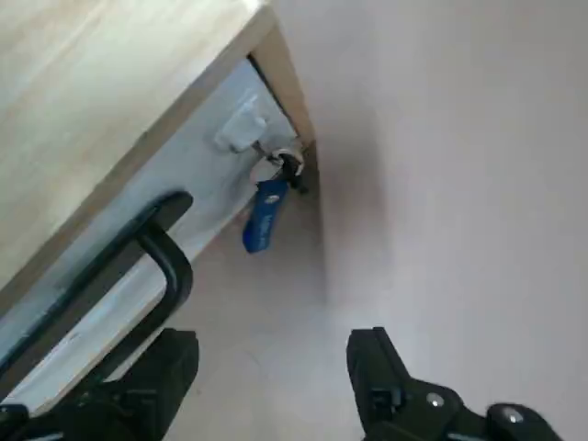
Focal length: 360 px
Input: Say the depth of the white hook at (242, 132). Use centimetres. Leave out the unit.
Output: 13.6
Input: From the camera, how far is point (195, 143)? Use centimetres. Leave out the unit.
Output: 12.3
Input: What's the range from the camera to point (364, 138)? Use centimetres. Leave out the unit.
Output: 28.9
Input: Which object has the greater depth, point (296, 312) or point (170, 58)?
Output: point (296, 312)
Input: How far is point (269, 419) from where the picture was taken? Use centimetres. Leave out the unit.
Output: 31.2
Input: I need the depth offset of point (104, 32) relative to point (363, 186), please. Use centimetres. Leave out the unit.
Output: -19.7
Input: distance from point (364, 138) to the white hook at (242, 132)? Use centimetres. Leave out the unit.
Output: 17.4
